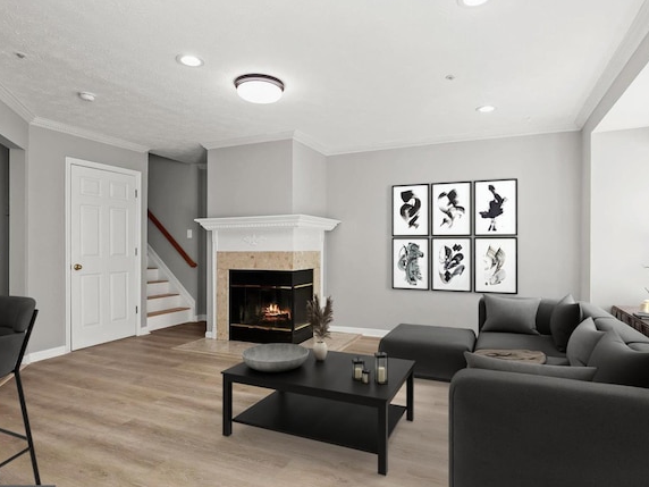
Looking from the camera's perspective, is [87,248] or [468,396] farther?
[87,248]

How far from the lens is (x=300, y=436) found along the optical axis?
7.55 feet

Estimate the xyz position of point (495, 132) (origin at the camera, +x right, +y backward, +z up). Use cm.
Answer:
(204, -476, 133)

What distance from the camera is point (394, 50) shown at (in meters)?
2.81

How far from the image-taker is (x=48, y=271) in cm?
446

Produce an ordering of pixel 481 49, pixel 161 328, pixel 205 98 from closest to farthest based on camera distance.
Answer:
pixel 481 49 < pixel 205 98 < pixel 161 328

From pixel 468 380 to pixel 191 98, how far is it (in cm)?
338

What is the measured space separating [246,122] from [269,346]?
267cm

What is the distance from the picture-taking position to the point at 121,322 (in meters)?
5.29

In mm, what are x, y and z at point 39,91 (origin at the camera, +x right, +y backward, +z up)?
(-2531, -3598, 1349)

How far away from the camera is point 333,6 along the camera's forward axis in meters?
2.28

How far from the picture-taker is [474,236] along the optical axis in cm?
493

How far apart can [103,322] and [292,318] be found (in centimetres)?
236

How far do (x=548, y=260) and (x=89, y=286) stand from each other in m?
5.46

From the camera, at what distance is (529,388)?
5.02 ft

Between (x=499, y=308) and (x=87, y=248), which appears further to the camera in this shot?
(x=87, y=248)

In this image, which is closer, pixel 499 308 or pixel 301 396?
pixel 301 396

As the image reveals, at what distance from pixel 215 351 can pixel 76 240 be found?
2096 millimetres

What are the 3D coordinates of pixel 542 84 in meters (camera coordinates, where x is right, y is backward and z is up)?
(1.87, -3.40, 1.36)

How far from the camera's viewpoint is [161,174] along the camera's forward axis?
6.75 meters

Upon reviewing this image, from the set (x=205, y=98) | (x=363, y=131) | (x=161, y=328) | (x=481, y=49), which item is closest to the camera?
(x=481, y=49)

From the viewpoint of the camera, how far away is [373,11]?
2.34m

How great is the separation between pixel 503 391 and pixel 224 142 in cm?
463
